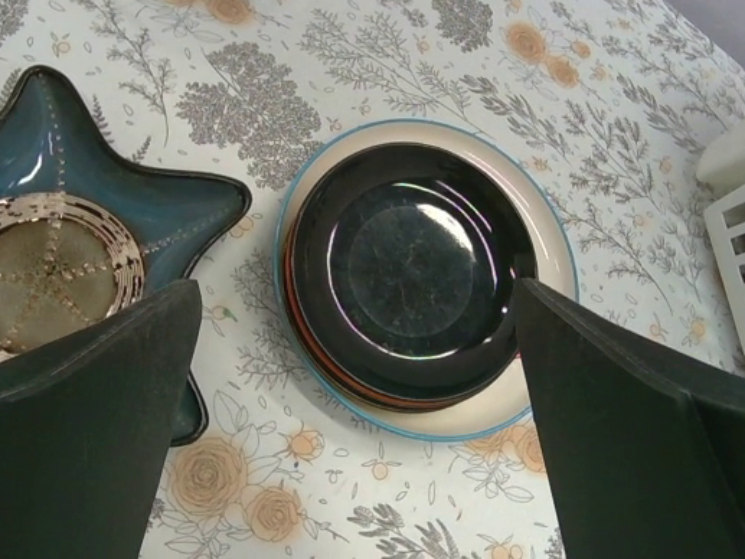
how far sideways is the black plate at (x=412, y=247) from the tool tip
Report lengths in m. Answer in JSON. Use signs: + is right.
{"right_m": 0.032}
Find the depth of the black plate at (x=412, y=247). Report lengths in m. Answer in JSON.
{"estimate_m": 0.339}
